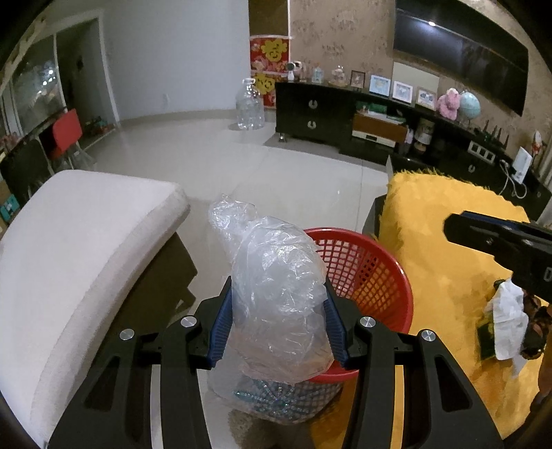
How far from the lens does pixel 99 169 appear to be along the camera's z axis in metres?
1.435

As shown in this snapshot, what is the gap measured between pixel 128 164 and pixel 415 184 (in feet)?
6.157

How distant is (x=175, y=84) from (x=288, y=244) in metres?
2.521

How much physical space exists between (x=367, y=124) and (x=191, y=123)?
1645 millimetres

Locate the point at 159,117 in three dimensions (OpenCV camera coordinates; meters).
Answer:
(-1.447, -1.391, 2.085)

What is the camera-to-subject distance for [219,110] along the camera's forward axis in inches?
72.34

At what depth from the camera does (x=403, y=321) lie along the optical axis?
0.654ft

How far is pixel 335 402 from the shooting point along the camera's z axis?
268 mm

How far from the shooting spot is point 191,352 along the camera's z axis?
0.062m

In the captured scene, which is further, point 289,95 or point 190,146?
point 190,146

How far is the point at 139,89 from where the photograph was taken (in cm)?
186.4

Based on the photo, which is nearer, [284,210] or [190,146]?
[284,210]

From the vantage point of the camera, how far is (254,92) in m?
1.443

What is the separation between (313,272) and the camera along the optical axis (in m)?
0.101

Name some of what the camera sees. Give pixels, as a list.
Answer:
- white cushion seat (86,242)
- crumpled clear plastic bag (276,283)

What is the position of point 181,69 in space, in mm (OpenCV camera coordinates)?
(-985, -1652, 1583)

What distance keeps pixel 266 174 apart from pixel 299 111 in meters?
0.481

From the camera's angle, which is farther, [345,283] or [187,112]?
[187,112]
